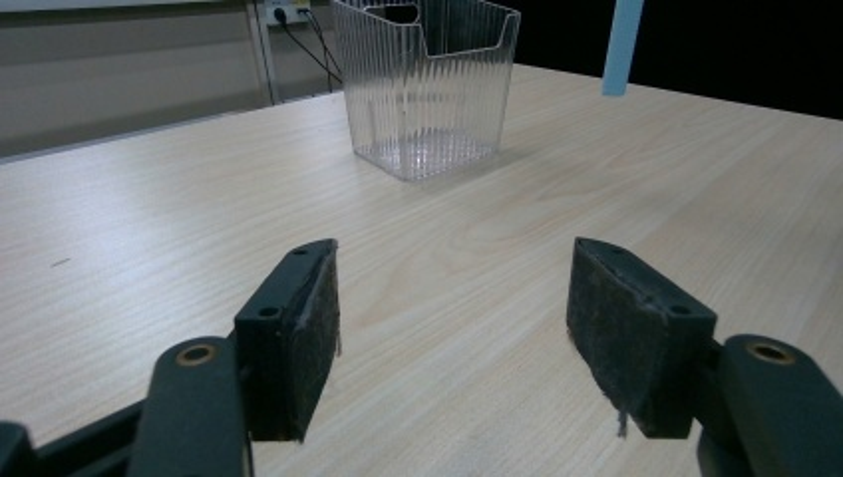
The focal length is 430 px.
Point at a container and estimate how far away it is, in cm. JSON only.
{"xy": [426, 84], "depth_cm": 28.2}
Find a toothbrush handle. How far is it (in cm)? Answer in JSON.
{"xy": [625, 46], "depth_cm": 21.8}
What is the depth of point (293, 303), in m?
0.07
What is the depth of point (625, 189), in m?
0.31
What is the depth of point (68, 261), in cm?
23.3
